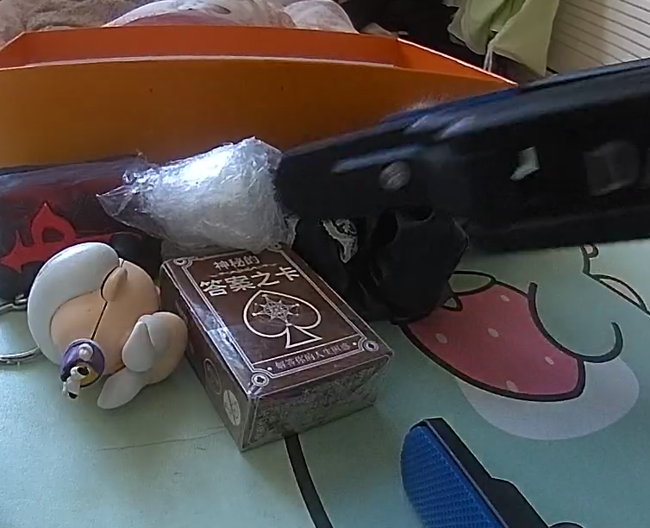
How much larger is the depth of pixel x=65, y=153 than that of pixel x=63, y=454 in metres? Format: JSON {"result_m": 0.064}
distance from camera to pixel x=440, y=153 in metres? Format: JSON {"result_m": 0.114}
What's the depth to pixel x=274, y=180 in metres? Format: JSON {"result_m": 0.155}
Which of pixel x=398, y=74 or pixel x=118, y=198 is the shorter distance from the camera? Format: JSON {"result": "pixel x=118, y=198"}
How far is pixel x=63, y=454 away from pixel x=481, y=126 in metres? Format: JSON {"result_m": 0.118}
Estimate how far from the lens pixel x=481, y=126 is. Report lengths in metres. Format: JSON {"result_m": 0.106}
